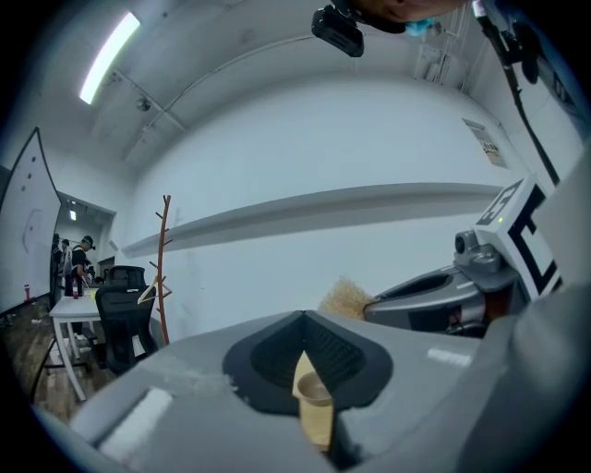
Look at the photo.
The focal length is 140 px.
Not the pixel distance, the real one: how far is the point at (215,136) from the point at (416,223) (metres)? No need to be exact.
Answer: My estimate is 1.75 m.
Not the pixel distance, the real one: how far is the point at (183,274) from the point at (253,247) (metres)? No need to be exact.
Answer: My estimate is 0.76 m.
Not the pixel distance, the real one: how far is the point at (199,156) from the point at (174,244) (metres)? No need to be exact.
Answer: My estimate is 0.86 m.
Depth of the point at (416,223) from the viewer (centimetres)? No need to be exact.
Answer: Close to 66 cm.
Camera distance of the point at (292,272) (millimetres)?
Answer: Looks like 777 mm.
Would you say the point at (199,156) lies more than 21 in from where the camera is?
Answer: Yep.
